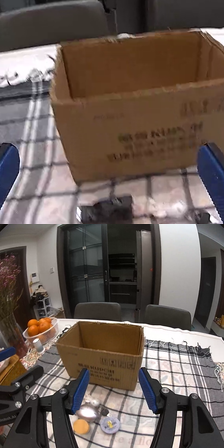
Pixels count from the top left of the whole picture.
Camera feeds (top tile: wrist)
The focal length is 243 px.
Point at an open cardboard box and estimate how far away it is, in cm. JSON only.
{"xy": [146, 103], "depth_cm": 24.4}
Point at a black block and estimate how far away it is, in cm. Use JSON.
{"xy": [107, 212], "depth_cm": 25.7}
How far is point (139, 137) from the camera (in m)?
0.271
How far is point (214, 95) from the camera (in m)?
0.248
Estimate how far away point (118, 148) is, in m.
0.279
